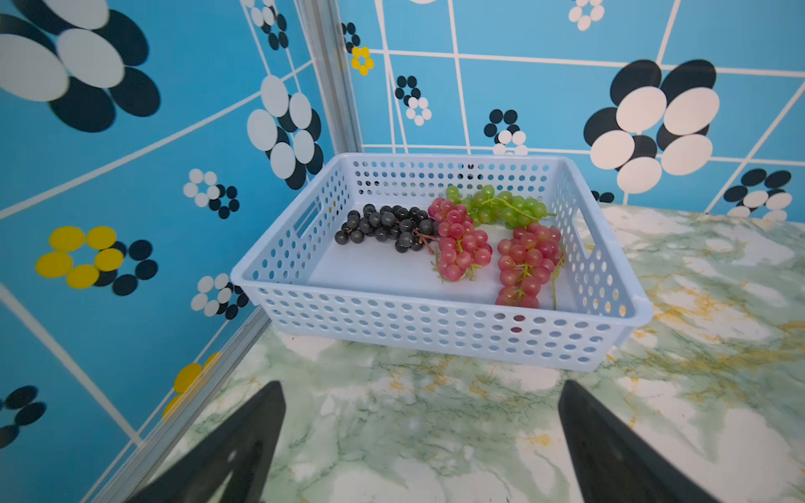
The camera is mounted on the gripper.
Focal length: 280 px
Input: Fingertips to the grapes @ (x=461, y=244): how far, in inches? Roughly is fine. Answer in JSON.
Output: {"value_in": 10}
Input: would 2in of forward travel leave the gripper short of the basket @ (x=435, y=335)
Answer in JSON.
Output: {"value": true}
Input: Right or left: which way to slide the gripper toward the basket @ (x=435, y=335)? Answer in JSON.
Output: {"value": "right"}
